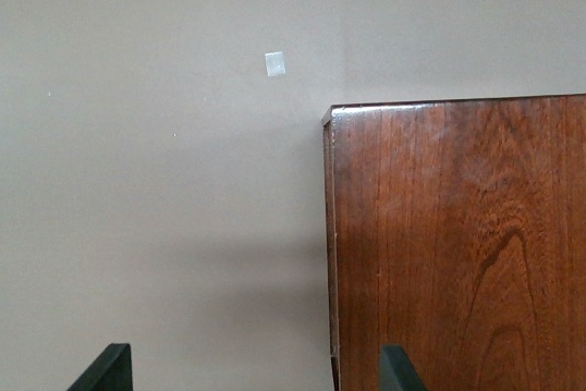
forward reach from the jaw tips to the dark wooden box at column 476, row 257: 207 millimeters.
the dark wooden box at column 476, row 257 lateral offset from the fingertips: 181 millimeters to the right.
